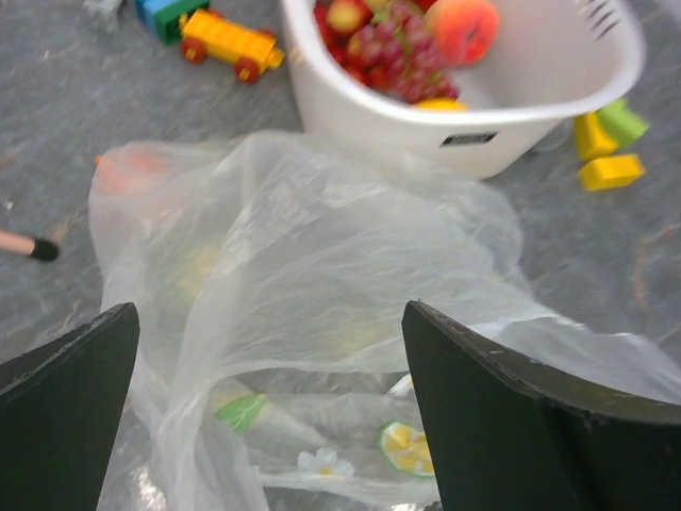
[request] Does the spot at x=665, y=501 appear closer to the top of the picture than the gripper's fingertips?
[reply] no
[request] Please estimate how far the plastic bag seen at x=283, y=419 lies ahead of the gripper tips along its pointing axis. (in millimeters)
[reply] 50 millimeters
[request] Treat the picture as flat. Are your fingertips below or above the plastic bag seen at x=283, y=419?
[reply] above
